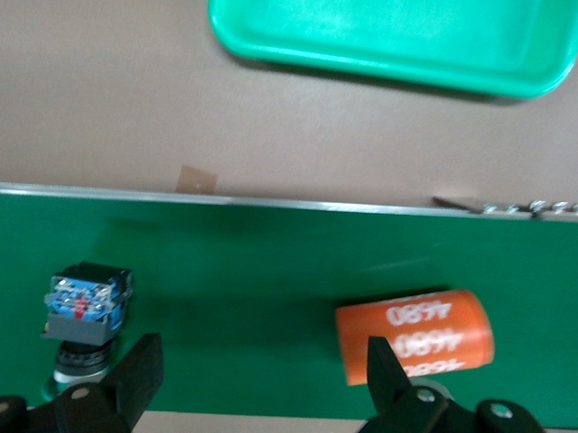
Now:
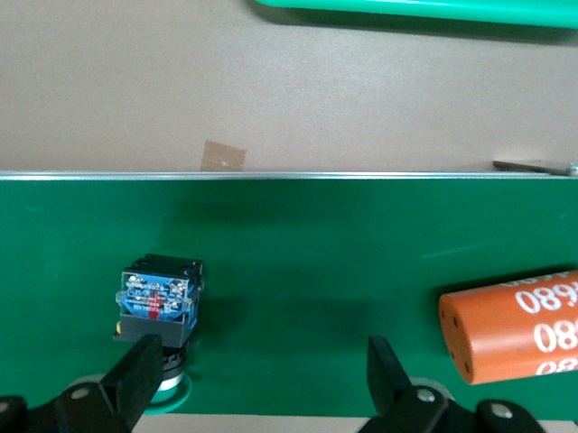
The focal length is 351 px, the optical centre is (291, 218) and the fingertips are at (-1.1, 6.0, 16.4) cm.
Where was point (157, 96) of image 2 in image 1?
[141, 123]
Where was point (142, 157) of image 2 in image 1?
[123, 175]
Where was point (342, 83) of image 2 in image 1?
[305, 123]
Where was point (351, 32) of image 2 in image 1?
[314, 80]
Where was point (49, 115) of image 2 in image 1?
[40, 133]
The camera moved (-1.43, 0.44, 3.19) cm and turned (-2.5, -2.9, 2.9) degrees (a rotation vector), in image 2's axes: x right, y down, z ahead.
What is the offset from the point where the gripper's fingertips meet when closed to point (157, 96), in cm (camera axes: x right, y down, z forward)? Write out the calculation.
Same point in image 1: (141, 123)
Lens distortion: small
Corrected for the turn = (141, 123) rotated by (2.5, 2.9, -2.9) degrees = (155, 116)
Parallax in y = 116 - 96 = 20 px
Pixels from centre = 116 - 218 = -102 px
Depth = (focal length * move down - pixels from centre * move ahead) / parallax = (351 * 0.44 - (-102) * 3.19) / 20 = (154.44 - (-325.38)) / 20 = 479.82 / 20 = 24.0 cm
Right of the camera = (x - centre x) * depth / focal length = (157 - 291) * 24.0 / 351 = -9.2 cm
Down from the camera = (y - centre y) * depth / focal length = (96 - 218) * 24.0 / 351 = -8.3 cm
From the fingertips = (right, down, depth) - fingertips = (-9.2, -8.3, 24.0) - (-1.1, 6.0, 16.4) = (-8.1, -14.3, 7.6) cm
Would closing now pinch that exact spot? no
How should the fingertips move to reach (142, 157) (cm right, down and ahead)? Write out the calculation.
Same point in image 1: (123, 175)
Lens distortion: small
Corrected for the turn = (123, 175) rotated by (2.5, 2.9, -2.9) degrees = (141, 169)
Parallax in y = 169 - 157 = 12 px
Pixels from centre = 169 - 218 = -49 px
Depth = (focal length * move down - pixels from centre * move ahead) / parallax = (351 * 0.44 - (-49) * 3.19) / 12 = (154.44 - (-156.31)) / 12 = 310.75 / 12 = 25.9 cm
Right of the camera = (x - centre x) * depth / focal length = (142 - 291) * 25.9 / 351 = -11.0 cm
Down from the camera = (y - centre y) * depth / focal length = (157 - 218) * 25.9 / 351 = -4.5 cm
From the fingertips = (right, down, depth) - fingertips = (-11.0, -4.5, 25.9) - (-1.1, 6.0, 16.4) = (-9.9, -10.5, 9.5) cm
Would closing now pinch that exact spot? no
